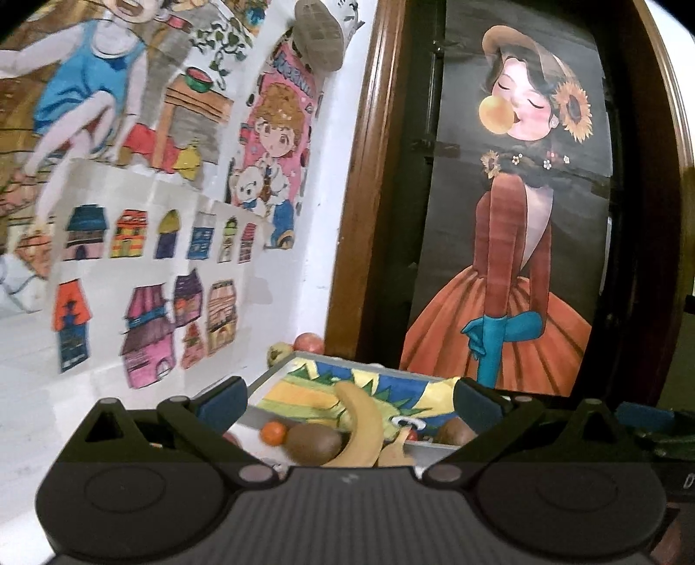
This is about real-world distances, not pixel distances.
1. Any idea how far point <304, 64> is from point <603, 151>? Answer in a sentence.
distance from point <304, 64> to point <603, 151> is roughly 92.6 cm
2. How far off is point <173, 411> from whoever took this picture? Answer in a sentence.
Looking through the camera, point <173, 411> is about 8.7 cm away.
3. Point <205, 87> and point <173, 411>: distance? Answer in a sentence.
Point <205, 87> and point <173, 411> sit about 36.2 cm from each other.
